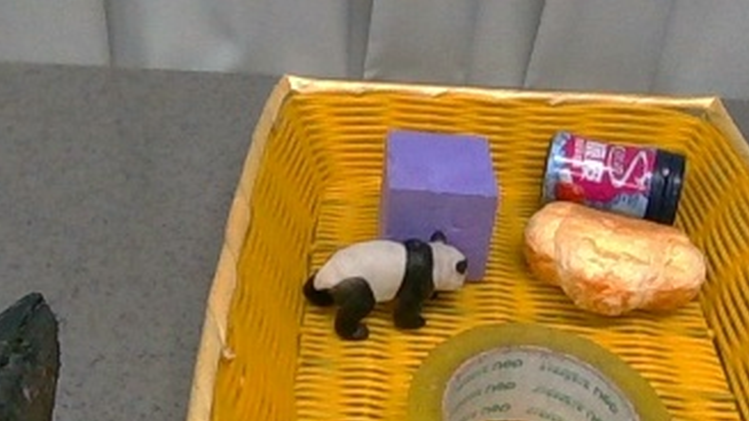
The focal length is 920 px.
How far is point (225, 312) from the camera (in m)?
0.399
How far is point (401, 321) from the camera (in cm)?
48.1
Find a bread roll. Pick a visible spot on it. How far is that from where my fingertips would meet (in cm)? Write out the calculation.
Where the fingertips would meet: pixel (437, 323), depth ≈ 10.2 cm
Bread roll: pixel (617, 264), depth ≈ 46.6 cm
Ahead = object depth − fingertip depth = 46.6 − 10.2 = 36.4 cm
Right of the fingertips ≈ 12.9 cm
Down from the fingertips ≈ 3.6 cm
Total distance = √(ahead² + right² + down²) = √(36.4² + 12.9² + 3.6²) = 38.8 cm
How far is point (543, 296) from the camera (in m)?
0.513
